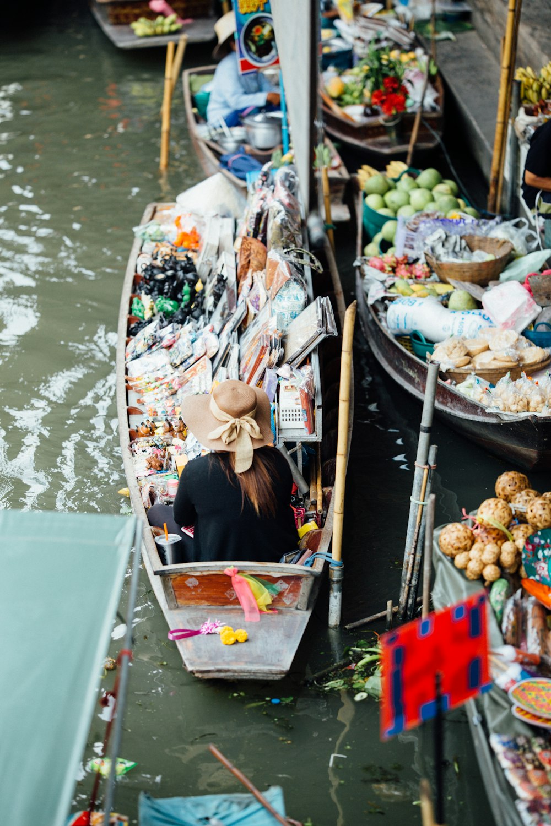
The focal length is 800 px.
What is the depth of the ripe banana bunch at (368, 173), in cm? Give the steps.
Opposite edges: (378, 171), (360, 189)
True size ≈ 24.8 cm
Size in the image = √((378 - 360)² + (189 - 171)²) = 25 px
Distance from the camera = focal length × true size / size in the image = 800 × 24.8 / 25 = 793.6 cm
